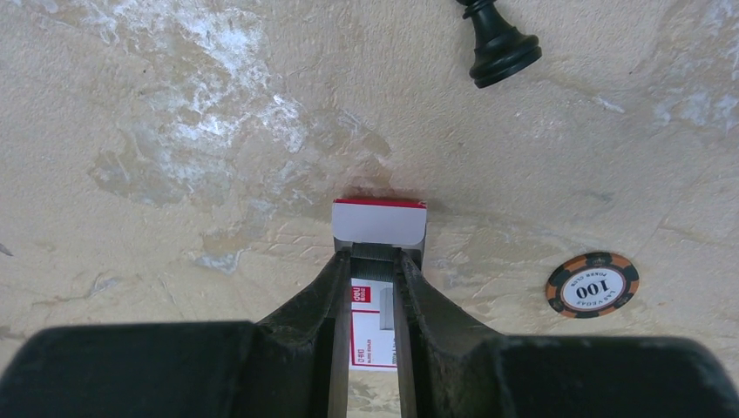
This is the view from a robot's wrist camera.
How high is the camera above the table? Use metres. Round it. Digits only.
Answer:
0.13
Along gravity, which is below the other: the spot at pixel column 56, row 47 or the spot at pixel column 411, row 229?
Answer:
spot at pixel column 56, row 47
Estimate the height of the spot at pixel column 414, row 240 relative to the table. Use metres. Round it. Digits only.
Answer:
0.02
